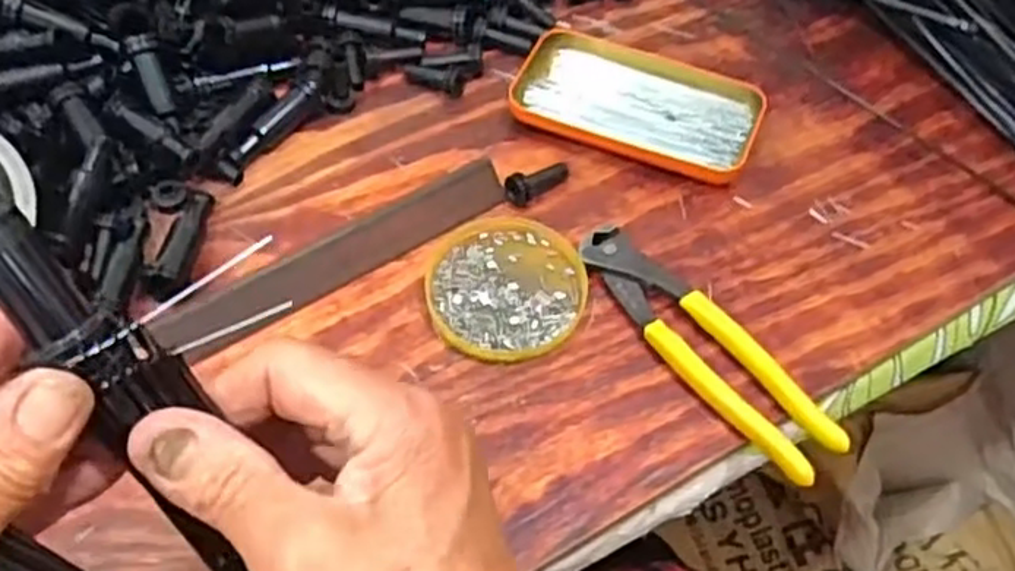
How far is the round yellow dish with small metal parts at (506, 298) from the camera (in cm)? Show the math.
Edge pixels: (423, 289), (588, 289)
Real span: about 8.8 cm
Span in the image = 588 - 423 = 165 px
Focal length: about 920 px
Distance from the camera = focal length * real span / span in the image = 920 * 8.8 / 165 = 49.1 cm
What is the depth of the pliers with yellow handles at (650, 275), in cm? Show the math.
Edge pixels: (585, 237), (815, 473)
Real span: about 16.6 cm
Span in the image = sqrt((815 - 585)^2 + (473 - 237)^2) = 330 px
Distance from the camera = focal length * real span / span in the image = 920 * 16.6 / 330 = 46.3 cm
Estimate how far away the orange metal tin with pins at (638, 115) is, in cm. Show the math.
Edge pixels: (521, 66), (756, 141)
Real span: about 15.0 cm
Span in the image = sqrt((756 - 521)^2 + (141 - 66)^2) = 247 px
Distance from the camera = focal length * real span / span in the image = 920 * 15.0 / 247 = 55.9 cm
